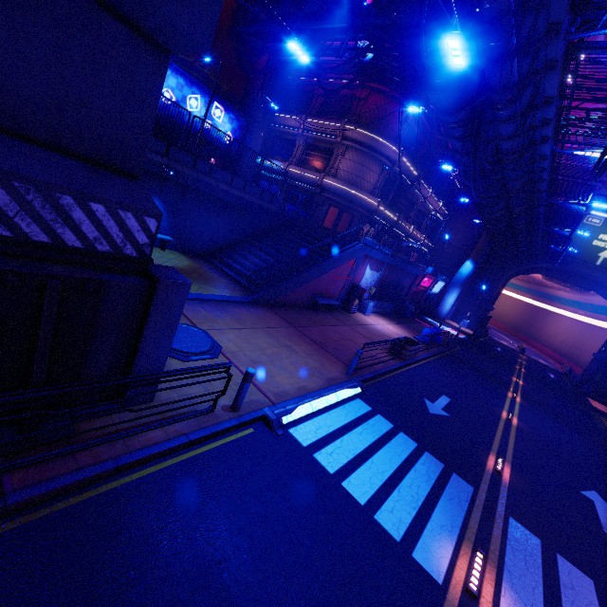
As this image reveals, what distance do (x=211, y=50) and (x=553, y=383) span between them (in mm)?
40416

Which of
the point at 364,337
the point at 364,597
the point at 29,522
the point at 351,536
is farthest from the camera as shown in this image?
the point at 364,337

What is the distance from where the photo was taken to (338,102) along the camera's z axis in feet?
92.8

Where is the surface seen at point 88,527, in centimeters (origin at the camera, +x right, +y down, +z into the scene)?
(-283, 295, 399)

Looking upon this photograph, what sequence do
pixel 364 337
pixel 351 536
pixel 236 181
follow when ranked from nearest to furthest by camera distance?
1. pixel 351 536
2. pixel 364 337
3. pixel 236 181

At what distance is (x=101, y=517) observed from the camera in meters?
4.16

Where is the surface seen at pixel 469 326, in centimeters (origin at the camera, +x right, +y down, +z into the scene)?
(2309, 324, 4234)

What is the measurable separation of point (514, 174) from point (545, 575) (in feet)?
58.5

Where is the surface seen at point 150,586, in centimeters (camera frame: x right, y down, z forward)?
(-187, 345, 370)

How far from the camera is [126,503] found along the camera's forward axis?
175 inches

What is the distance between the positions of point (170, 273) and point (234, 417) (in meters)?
3.45

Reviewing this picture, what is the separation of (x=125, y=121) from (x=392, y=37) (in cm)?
1615

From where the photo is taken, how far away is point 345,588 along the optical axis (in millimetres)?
4578

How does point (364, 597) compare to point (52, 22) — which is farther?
point (364, 597)

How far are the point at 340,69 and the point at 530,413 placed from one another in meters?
28.6

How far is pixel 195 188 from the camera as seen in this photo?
1667cm

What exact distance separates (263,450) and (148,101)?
21.7ft

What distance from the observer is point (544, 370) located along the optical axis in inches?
1415

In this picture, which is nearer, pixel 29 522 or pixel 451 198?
pixel 29 522

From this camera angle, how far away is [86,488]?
4414 millimetres

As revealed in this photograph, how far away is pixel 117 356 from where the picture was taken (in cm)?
534

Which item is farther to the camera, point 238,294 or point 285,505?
point 238,294

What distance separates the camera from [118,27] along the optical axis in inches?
157
